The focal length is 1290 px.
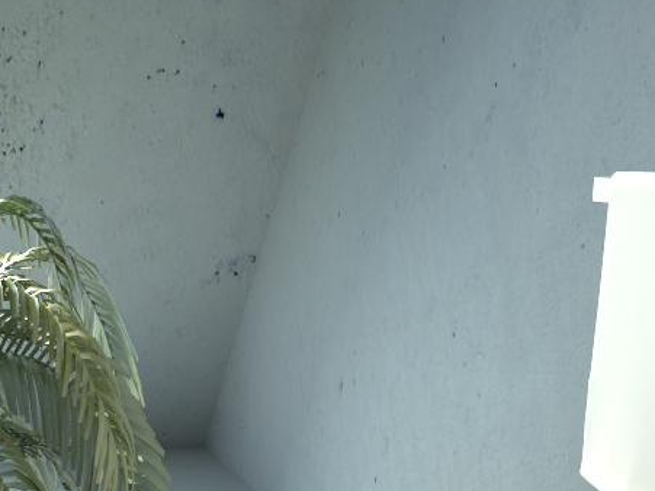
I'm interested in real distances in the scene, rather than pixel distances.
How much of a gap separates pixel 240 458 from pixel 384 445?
92cm

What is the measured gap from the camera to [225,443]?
3.50 m

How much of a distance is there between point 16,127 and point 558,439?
140 cm

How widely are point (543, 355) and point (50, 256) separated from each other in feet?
2.58

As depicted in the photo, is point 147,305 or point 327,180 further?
point 147,305

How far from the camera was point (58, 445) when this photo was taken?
1.75 meters

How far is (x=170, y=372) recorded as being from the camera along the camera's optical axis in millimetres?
3443

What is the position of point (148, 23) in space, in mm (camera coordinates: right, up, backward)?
(-374, 464, -2683)

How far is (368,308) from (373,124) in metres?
0.37

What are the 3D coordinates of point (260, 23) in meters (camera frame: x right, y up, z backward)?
(-0.14, 0.47, -2.77)

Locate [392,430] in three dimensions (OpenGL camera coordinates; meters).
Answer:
(0.12, -0.36, -2.50)

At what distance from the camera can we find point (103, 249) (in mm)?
3074

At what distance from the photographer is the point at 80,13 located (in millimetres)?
2616

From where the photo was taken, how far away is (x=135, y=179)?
296 centimetres

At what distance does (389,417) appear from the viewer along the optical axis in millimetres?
2512

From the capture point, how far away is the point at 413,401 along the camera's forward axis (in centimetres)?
242

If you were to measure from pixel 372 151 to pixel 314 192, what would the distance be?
12.8 inches

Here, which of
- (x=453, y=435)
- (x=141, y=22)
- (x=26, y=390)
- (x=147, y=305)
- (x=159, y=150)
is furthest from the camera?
(x=147, y=305)

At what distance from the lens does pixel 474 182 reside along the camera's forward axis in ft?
7.24

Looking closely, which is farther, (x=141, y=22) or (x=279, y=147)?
(x=279, y=147)

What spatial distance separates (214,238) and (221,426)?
0.64 meters

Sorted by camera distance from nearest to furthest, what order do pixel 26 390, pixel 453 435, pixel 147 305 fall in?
pixel 26 390, pixel 453 435, pixel 147 305

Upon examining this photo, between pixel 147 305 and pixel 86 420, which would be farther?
pixel 147 305
